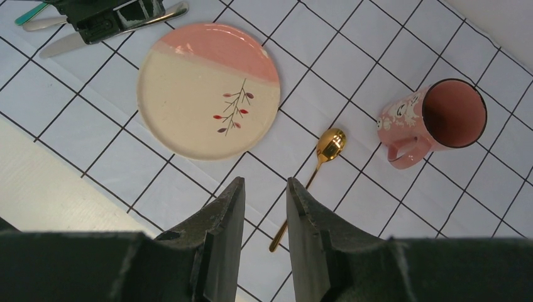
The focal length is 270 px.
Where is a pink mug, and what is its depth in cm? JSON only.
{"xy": [417, 122], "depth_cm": 33.2}
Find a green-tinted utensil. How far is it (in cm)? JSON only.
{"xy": [26, 17], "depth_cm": 39.1}
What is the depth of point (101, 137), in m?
0.390
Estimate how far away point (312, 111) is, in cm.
42.9
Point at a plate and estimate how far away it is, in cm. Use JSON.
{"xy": [208, 83], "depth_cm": 40.8}
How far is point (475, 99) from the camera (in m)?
0.334
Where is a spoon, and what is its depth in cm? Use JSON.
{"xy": [332, 141], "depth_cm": 40.5}
